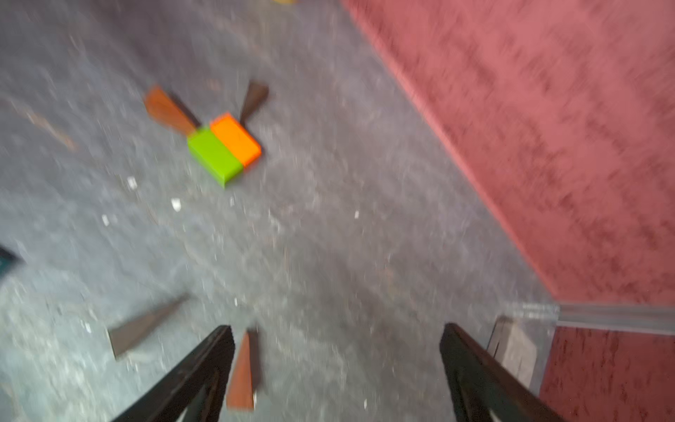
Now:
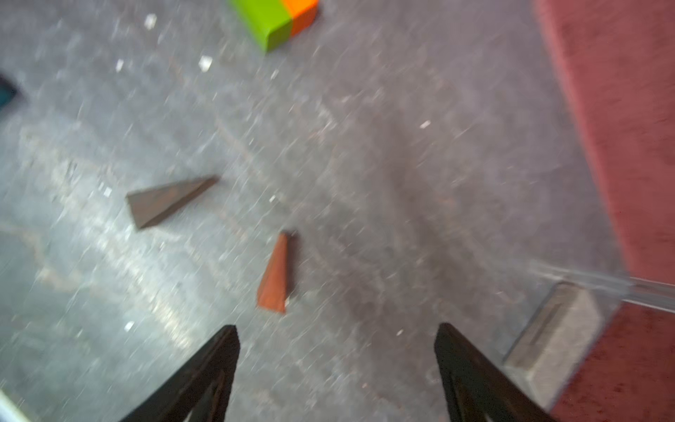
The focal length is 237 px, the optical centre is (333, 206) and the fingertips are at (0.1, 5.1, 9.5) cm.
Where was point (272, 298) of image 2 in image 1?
[241, 396]
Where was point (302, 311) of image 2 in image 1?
[271, 403]
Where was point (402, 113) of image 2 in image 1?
[337, 210]
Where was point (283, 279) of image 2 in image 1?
[249, 375]
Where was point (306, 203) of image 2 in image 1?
[265, 300]
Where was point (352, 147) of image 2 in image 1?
[300, 244]
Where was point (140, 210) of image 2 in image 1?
[119, 339]
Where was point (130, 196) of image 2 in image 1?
[111, 328]
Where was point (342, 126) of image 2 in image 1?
[290, 229]
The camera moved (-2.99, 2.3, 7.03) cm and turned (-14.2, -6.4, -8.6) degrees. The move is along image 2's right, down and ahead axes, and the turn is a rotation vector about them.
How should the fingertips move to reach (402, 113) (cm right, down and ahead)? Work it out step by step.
Same point in image 1: (337, 210)
Lens distortion: small, but non-square pixels can throw off triangulation
Depth ≈ 28.0 cm
Right of the camera ≈ 8.1 cm
Down from the camera ≈ -10.3 cm
From the fingertips = (right, down, depth) - fingertips = (8.1, -10.3, 28.0) - (0.1, 5.1, 9.5) = (8.0, -15.4, 18.5) cm
Between the fingers? no
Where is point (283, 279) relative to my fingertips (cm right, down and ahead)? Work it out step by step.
Same point in image 1: (249, 375)
Lens distortion: small, but non-square pixels can throw off triangulation
Depth ≈ 20.3 cm
Right of the camera ≈ -4.3 cm
Down from the camera ≈ 5.8 cm
From the fingertips = (right, down, depth) - fingertips = (-4.3, 5.8, 20.3) - (0.1, 5.1, 9.5) = (-4.4, 0.7, 10.8) cm
Between the fingers? no
